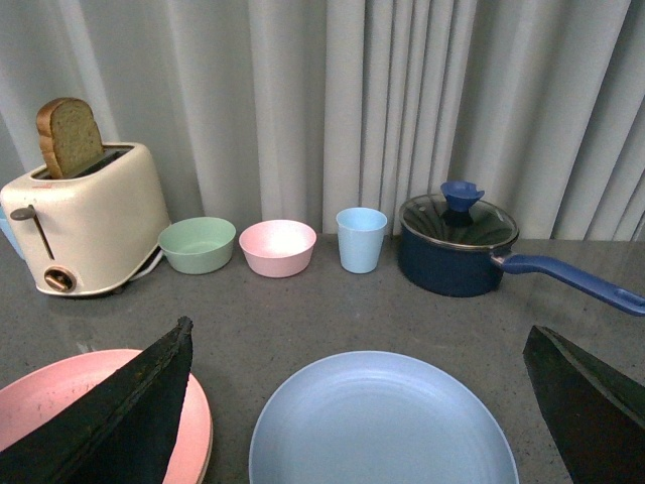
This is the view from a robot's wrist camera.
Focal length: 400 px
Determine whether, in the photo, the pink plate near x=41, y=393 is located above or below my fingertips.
below
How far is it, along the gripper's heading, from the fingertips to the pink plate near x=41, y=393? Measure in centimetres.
18.7 centimetres
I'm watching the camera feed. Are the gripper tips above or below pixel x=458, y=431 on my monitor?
above
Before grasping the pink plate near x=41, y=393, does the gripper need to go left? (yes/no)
yes
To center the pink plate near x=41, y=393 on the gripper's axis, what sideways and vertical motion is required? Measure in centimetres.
left by 28.2 centimetres, then down by 24.8 centimetres
